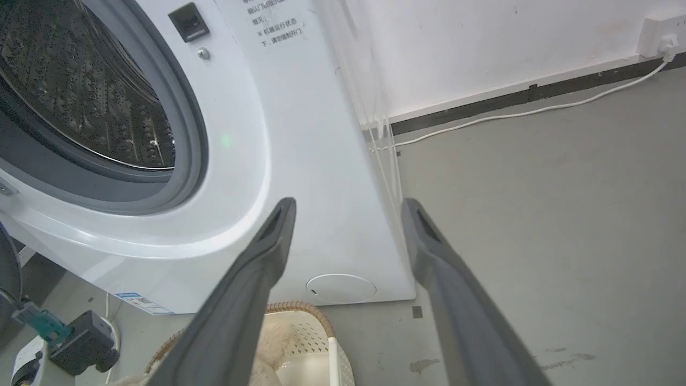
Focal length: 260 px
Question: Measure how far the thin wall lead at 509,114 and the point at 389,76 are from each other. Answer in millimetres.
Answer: 350

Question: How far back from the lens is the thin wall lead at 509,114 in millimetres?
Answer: 715

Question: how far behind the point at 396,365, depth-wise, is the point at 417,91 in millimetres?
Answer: 333

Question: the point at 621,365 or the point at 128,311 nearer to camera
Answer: point at 621,365

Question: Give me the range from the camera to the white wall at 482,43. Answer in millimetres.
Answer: 639

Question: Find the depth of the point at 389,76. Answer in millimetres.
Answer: 720

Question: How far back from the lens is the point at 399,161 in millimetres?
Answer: 754

